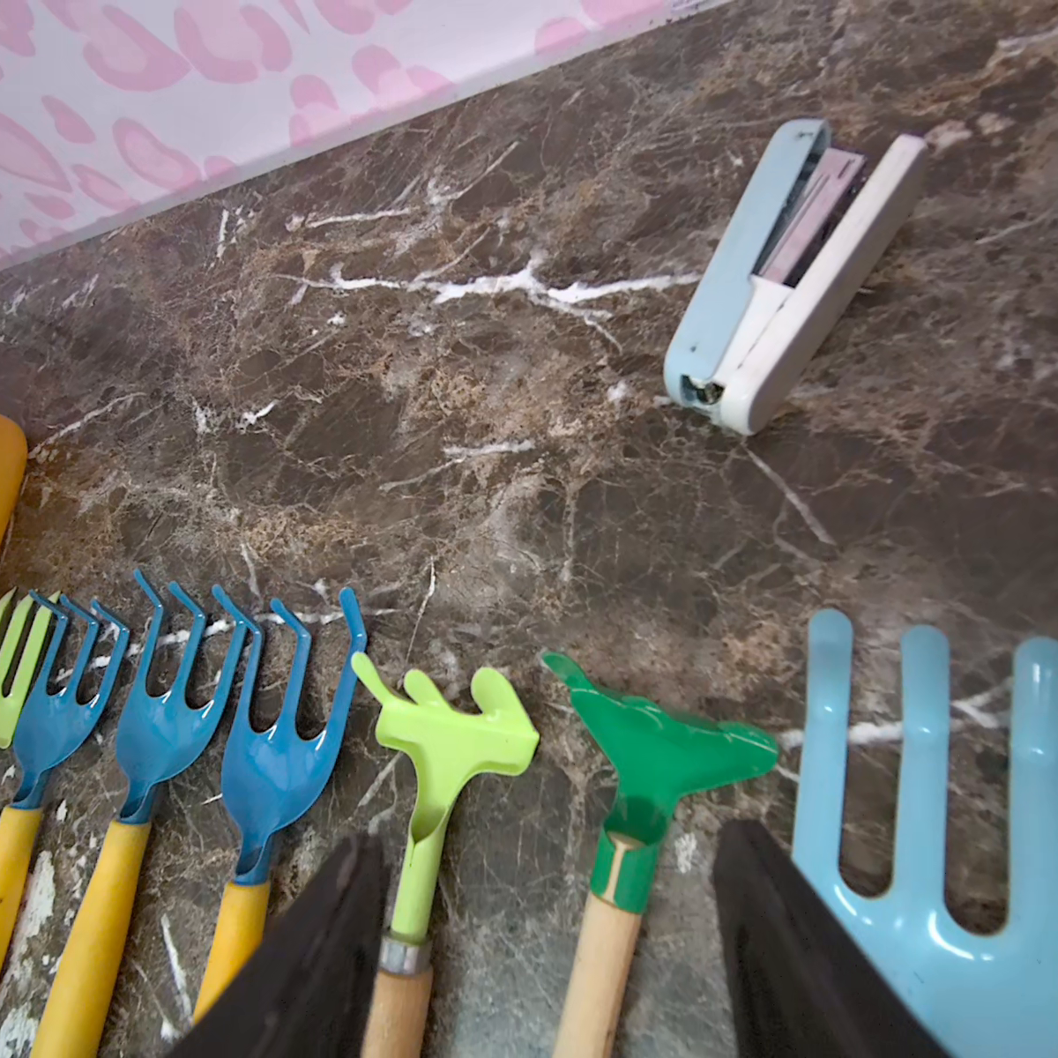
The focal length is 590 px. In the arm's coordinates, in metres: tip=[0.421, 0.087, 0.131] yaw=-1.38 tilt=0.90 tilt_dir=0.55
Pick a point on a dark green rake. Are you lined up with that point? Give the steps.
Dark green rake: at (655, 752)
Going straight down, the gripper lands at: (696, 823)
Gap right in the picture ~ -0.009 m
Gap up in the picture ~ 0.020 m
Picture right, in the arm's axes = (cos(yaw), sin(yaw)) = (cos(-1.38), sin(-1.38)) = (0.190, -0.982)
Picture up, in the arm's axes = (-sin(yaw), cos(yaw)) = (0.982, 0.190)
Move = gap right * picture right + gap up * picture up = -0.009 * (0.190, -0.982) + 0.020 * (0.982, 0.190) = (0.018, 0.013) m
Goal = tip + move = (0.421, 0.087) + (0.018, 0.013) = (0.439, 0.100) m
Distance to move = sqrt(0.018**2 + 0.013**2) = 0.022 m
Lined up (within 0.02 m)? 0.022 >= 0.02, so no
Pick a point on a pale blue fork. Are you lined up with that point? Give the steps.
Pale blue fork: at (932, 869)
Going straight down, the gripper lands at: (696, 823)
Gap right in the picture ~ 0.065 m
Gap up in the picture ~ -0.008 m
Picture right, in the arm's axes = (cos(yaw), sin(yaw)) = (cos(-1.38), sin(-1.38)) = (0.190, -0.982)
Picture up, in the arm's axes = (-sin(yaw), cos(yaw)) = (0.982, 0.190)
Move = gap right * picture right + gap up * picture up = 0.065 * (0.190, -0.982) + (-0.008) * (0.982, 0.190) = (0.004, -0.065) m
Goal = tip + move = (0.421, 0.087) + (0.004, -0.065) = (0.425, 0.022) m
Distance to move = sqrt(0.004**2 + (-0.065)**2) = 0.065 m
Lined up (within 0.02 m)? 0.065 >= 0.02, so no
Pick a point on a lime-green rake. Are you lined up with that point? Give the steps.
Lime-green rake: at (445, 732)
Going straight down, the gripper lands at: (696, 823)
Gap right in the picture ~ -0.091 m
Gap up in the picture ~ 0.028 m
Picture right, in the arm's axes = (cos(yaw), sin(yaw)) = (cos(-1.38), sin(-1.38)) = (0.190, -0.982)
Picture up, in the arm's axes = (-sin(yaw), cos(yaw)) = (0.982, 0.190)
Move = gap right * picture right + gap up * picture up = -0.091 * (0.190, -0.982) + 0.028 * (0.982, 0.190) = (0.010, 0.095) m
Goal = tip + move = (0.421, 0.087) + (0.010, 0.095) = (0.431, 0.182) m
Distance to move = sqrt(0.010**2 + 0.095**2) = 0.096 m
Lined up (within 0.02 m)? 0.096 >= 0.02, so no
